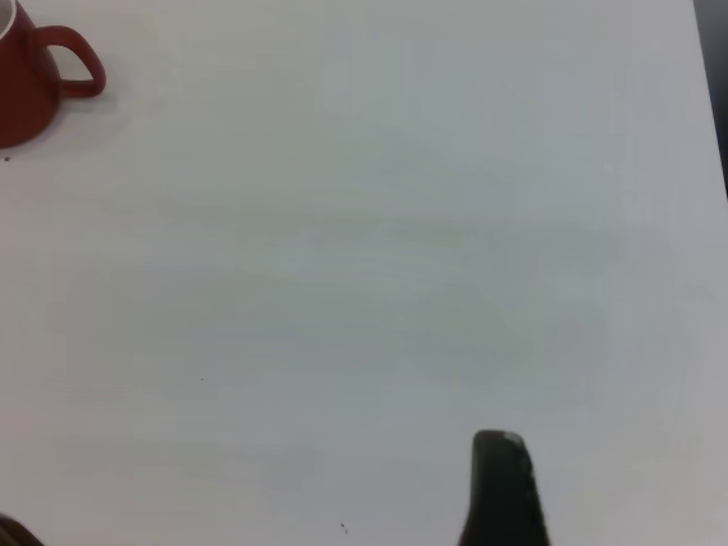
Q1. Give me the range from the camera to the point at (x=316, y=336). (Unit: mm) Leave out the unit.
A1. 505

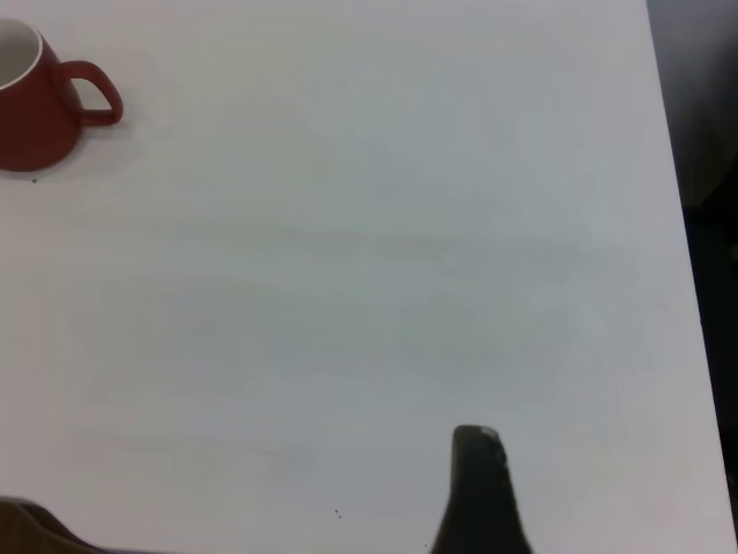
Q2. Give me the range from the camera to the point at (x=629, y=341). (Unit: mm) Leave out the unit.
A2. 509

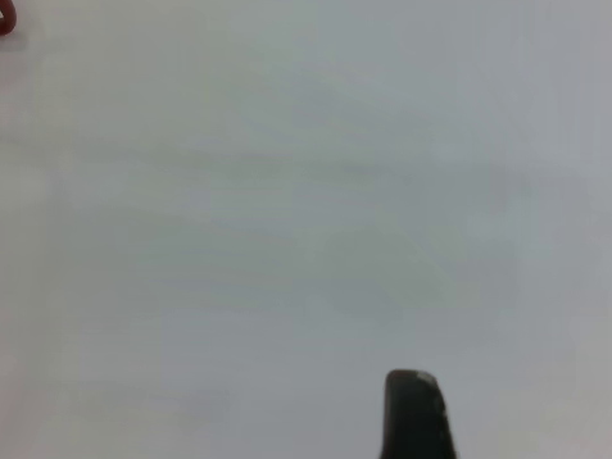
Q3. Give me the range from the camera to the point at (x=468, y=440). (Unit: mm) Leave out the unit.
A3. 465

